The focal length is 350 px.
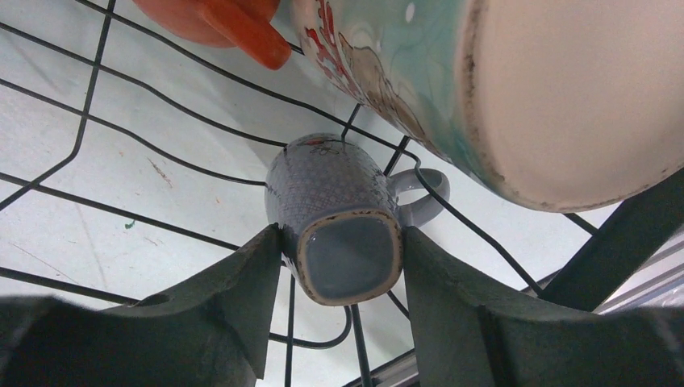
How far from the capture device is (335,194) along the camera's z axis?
0.138 metres

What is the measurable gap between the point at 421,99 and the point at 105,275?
0.921 feet

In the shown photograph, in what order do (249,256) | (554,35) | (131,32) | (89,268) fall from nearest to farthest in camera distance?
(554,35), (249,256), (131,32), (89,268)

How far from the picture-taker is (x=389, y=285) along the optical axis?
0.143m

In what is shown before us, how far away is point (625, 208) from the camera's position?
0.104 m

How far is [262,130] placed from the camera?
8.76 inches

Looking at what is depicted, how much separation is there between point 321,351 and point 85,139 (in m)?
0.251

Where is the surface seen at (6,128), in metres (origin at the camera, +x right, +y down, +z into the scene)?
(-0.200, -0.038, 0.203)

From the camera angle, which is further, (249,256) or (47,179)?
(47,179)

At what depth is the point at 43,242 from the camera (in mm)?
238

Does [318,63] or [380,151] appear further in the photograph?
[380,151]

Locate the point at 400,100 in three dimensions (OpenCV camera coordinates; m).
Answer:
(0.012, -0.021, 0.078)

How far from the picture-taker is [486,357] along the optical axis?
6.3 centimetres

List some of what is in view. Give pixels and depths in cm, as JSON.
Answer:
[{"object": "grey-blue mug", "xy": [339, 218], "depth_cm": 13.0}, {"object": "teal cup", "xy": [403, 47], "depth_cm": 6.6}]

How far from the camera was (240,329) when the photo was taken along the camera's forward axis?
8.9cm

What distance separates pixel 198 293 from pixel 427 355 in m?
0.070

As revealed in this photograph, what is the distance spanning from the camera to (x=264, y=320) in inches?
4.52

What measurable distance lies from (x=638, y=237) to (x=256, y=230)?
8.51 inches
